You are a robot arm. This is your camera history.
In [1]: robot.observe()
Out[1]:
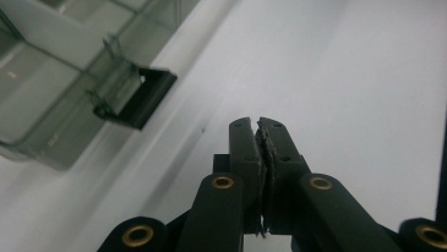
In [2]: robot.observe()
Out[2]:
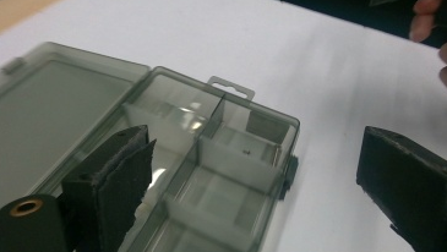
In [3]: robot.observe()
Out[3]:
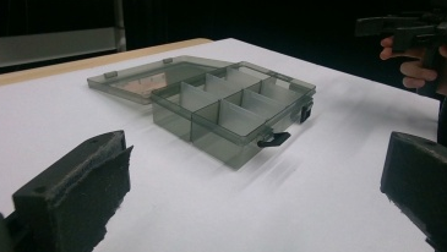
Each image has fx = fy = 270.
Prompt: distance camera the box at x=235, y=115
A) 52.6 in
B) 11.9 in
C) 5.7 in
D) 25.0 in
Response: B)

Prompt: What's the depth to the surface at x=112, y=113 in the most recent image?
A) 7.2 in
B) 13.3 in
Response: B)

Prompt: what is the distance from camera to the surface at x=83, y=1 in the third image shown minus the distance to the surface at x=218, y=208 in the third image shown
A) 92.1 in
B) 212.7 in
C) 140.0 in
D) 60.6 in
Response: D)

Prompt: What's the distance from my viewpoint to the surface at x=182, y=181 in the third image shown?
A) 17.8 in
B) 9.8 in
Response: B)

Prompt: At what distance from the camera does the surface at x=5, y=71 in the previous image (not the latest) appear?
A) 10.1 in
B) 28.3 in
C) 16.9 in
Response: A)

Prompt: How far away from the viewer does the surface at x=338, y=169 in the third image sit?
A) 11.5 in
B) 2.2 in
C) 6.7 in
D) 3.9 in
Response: A)

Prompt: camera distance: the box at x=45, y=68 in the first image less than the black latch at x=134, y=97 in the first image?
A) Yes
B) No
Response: B)

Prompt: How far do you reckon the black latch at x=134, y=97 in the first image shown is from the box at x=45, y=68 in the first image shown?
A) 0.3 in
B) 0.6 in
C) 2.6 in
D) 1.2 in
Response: C)

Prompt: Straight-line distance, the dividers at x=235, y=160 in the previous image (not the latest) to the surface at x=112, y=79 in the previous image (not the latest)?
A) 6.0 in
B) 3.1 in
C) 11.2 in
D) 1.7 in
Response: A)

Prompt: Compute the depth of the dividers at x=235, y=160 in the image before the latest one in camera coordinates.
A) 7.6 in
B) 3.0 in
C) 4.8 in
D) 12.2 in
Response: A)

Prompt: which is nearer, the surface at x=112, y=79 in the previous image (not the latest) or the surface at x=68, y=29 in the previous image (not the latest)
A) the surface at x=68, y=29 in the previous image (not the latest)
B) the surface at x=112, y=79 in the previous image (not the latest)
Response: B)

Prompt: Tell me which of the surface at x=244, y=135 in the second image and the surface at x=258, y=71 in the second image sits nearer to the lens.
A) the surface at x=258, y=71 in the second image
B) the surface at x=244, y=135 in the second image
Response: B)

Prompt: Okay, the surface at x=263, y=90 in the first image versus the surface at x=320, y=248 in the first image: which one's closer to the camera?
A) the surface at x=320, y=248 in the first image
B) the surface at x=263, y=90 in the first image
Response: A)

